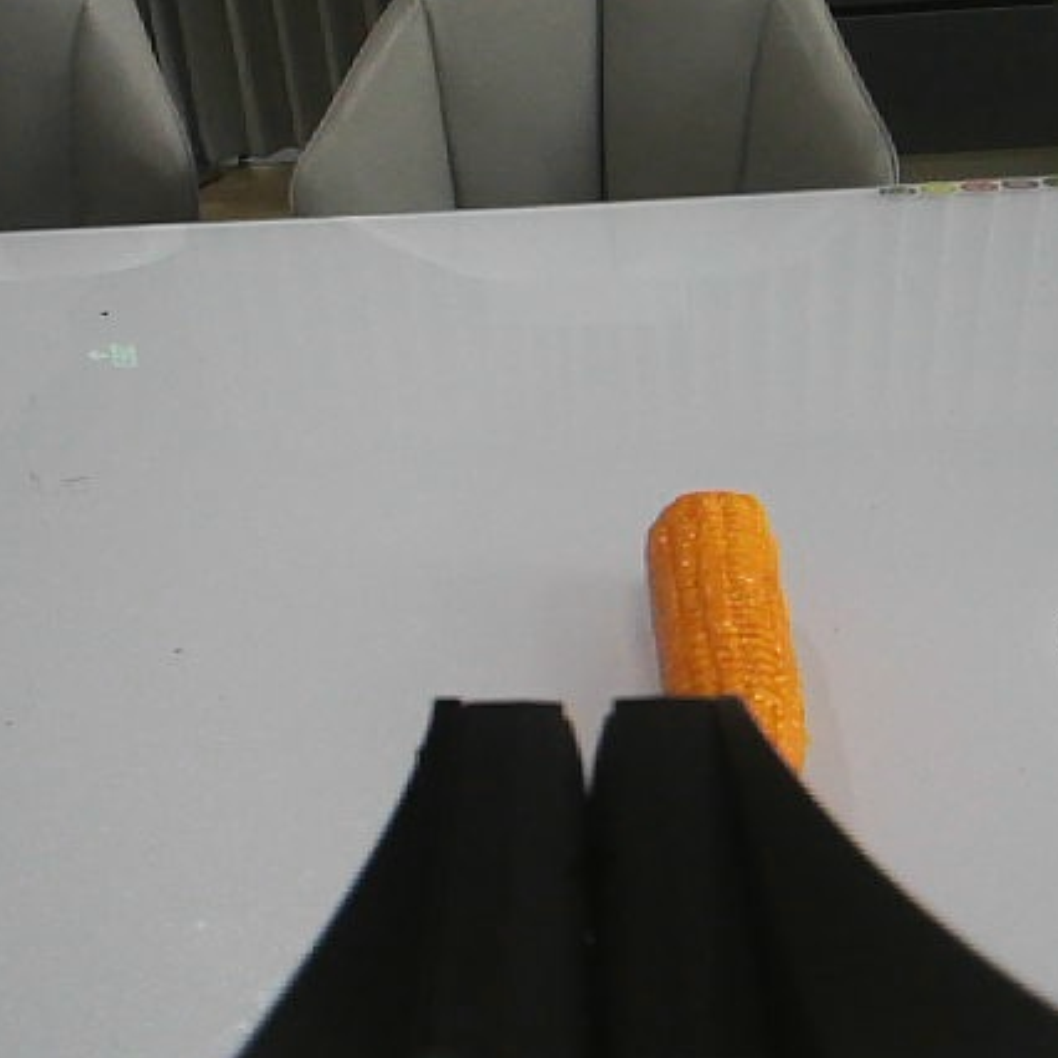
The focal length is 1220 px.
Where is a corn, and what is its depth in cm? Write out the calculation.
Position in the image: (726, 614)
Edges: (656, 645), (791, 627)
Apparent size = √((791 - 656)² + (645 - 627)²) = 136 px
Real size ≈ 4.1 cm
Depth = focal length × real size / apparent size = 1220 × 4.1 / 136 = 36.8 cm
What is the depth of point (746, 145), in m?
1.011
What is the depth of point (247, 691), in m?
0.408
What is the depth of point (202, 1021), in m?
0.298
